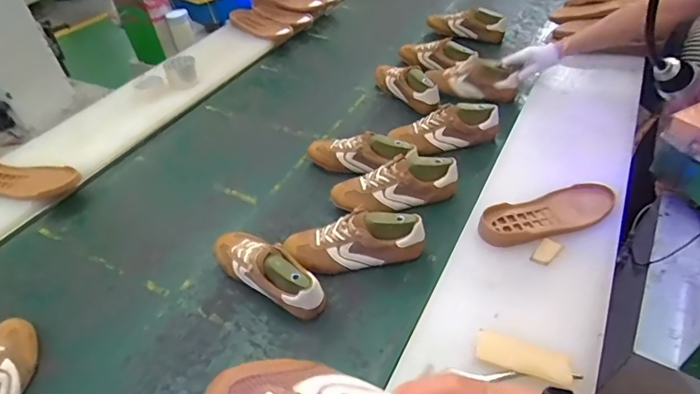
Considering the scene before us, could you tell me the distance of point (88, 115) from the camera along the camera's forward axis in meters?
1.219

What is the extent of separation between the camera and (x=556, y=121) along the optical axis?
3.758 ft

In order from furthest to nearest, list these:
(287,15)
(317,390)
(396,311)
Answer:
1. (287,15)
2. (396,311)
3. (317,390)

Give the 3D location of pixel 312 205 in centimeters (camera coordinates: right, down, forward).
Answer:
(-8.0, 1.8, 95.1)

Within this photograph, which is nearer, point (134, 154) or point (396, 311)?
point (396, 311)

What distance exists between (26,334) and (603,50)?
4.666 feet

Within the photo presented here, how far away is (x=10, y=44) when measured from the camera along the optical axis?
108.9 centimetres

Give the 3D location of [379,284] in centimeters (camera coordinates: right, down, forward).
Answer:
(5.2, 15.7, 80.0)

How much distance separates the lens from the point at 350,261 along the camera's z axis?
2.670 feet

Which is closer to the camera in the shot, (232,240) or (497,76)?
(232,240)

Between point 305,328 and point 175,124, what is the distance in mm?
744

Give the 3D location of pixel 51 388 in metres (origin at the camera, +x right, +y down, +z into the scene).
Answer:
(-0.469, 0.300, 0.699)

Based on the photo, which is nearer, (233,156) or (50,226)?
(50,226)

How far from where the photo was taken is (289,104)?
1.176 metres

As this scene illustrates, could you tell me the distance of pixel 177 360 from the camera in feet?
2.366

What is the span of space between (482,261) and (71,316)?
0.726m

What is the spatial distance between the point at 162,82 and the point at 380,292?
3.119 ft

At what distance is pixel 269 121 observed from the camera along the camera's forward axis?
120.9 centimetres

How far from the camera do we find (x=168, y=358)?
0.726 m

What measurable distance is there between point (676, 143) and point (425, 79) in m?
0.569

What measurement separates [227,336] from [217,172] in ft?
1.901

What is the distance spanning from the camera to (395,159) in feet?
3.039

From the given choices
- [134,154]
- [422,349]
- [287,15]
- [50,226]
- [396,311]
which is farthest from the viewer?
[287,15]
